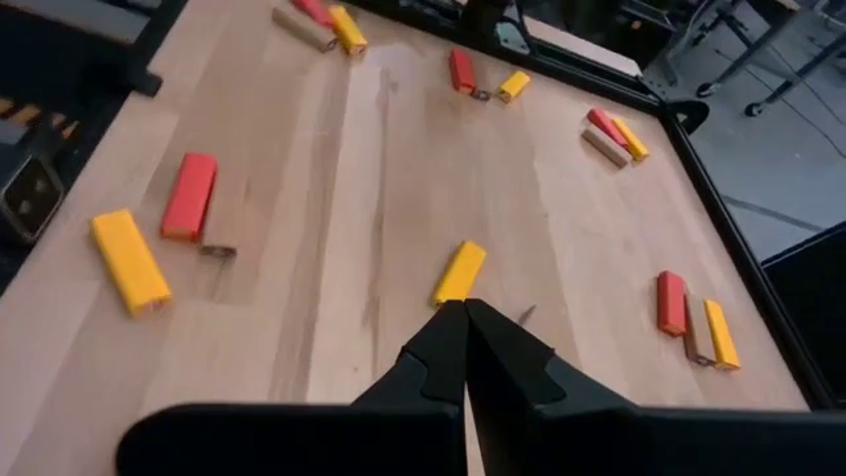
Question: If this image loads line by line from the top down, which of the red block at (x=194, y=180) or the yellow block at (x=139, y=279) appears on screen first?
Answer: the red block

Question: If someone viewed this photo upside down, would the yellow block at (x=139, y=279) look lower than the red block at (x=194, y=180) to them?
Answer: no

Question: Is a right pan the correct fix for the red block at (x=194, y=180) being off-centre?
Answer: no

